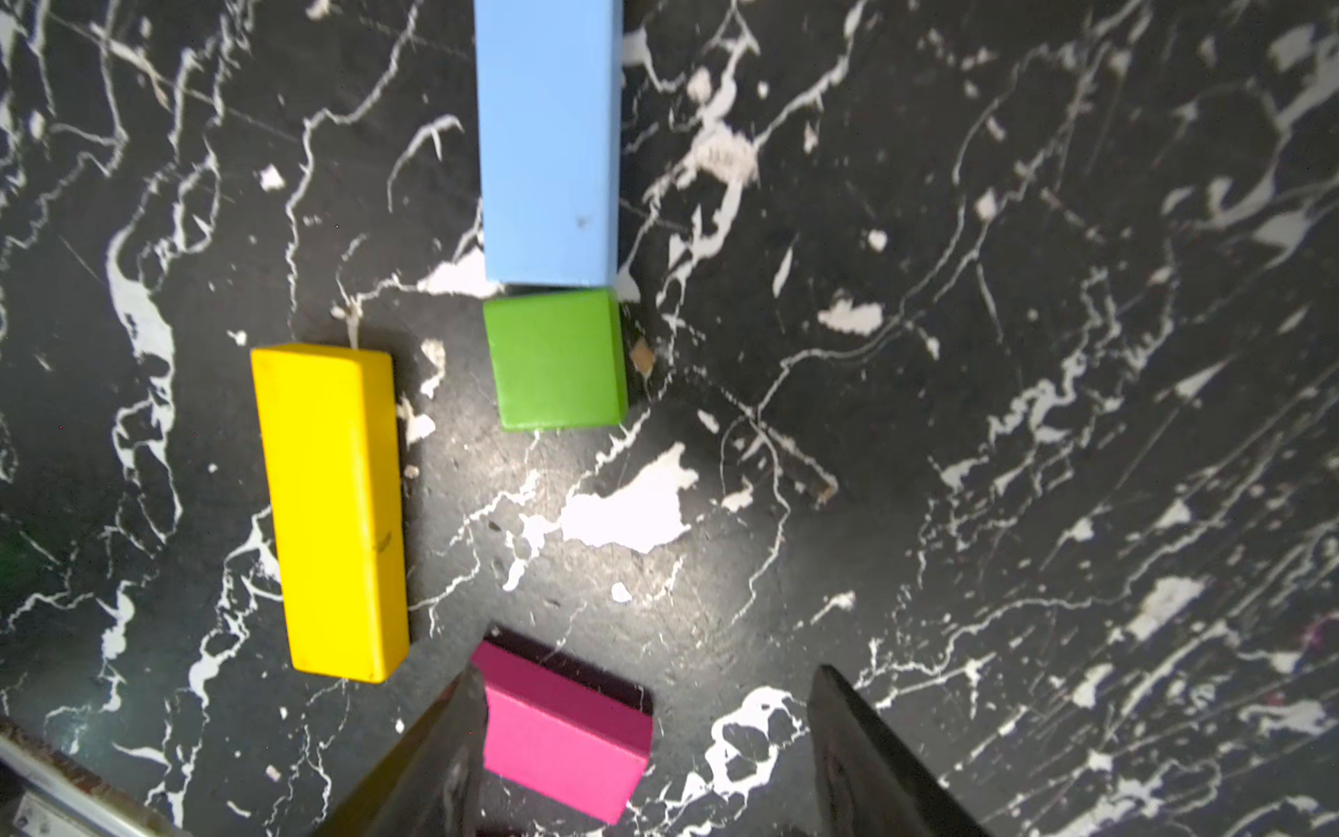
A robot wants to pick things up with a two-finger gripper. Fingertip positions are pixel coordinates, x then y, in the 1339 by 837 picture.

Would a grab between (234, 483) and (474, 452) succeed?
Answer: Yes

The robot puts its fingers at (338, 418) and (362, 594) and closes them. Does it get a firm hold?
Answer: No

